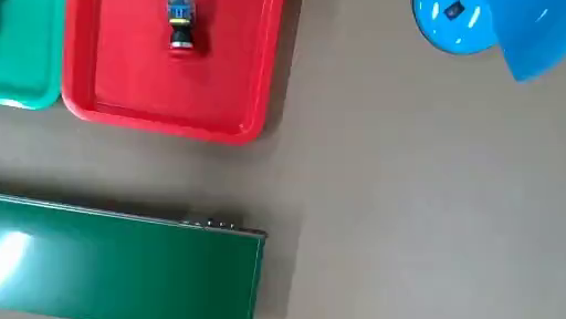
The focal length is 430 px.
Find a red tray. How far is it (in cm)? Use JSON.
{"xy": [123, 75], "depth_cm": 56.7}
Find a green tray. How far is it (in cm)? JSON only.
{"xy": [4, 62], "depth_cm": 56.3}
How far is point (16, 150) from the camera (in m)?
0.590
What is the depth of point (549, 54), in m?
0.283
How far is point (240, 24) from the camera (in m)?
0.553
